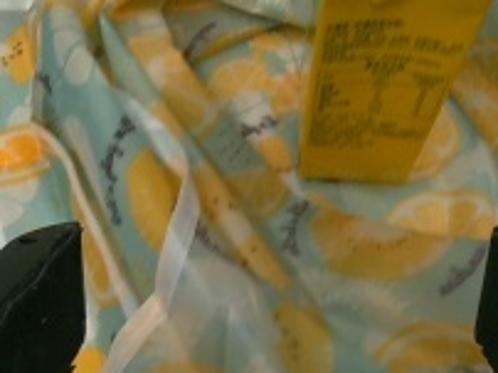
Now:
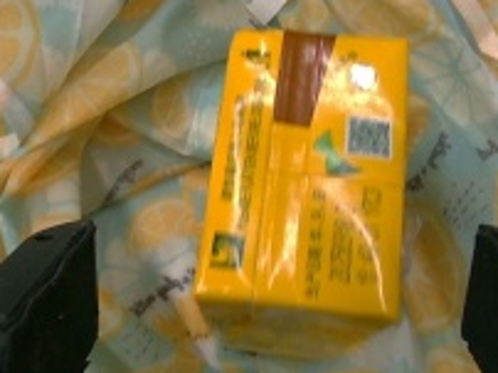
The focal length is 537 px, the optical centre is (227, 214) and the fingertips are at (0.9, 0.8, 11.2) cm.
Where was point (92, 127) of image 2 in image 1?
out of view
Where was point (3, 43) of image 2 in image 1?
out of view
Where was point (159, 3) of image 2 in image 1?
out of view
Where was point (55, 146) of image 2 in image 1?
out of view
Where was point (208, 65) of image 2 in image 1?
out of view
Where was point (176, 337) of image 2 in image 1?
[260, 165]
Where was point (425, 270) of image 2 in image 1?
[494, 98]
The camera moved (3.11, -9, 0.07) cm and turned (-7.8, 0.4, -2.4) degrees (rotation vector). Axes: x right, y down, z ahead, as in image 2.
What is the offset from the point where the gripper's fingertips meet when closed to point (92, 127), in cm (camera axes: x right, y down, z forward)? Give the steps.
In image 1: out of view, so can't triangulate
Depth by eye ≈ 19.7 cm
Right of the camera = (x - centre x) * depth / focal length = (92 - 227) * 19.7 / 537 = -5.0 cm
Down from the camera = (y - centre y) * depth / focal length = (127 - 214) * 19.7 / 537 = -3.2 cm
From the fingertips = (right, down, depth) - fingertips = (-5.0, -3.2, 19.7) - (0.9, 0.8, 11.2) = (-5.9, -4.0, 8.5) cm
Between the fingers? no
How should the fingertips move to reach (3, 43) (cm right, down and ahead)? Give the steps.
In image 1: out of view, so can't triangulate
Depth by eye ≈ 16.3 cm
Right of the camera = (x - centre x) * depth / focal length = (3 - 227) * 16.3 / 537 = -6.8 cm
Down from the camera = (y - centre y) * depth / focal length = (43 - 214) * 16.3 / 537 = -5.2 cm
From the fingertips = (right, down, depth) - fingertips = (-6.8, -5.2, 16.3) - (0.9, 0.8, 11.2) = (-7.7, -6.0, 5.1) cm
Between the fingers? no
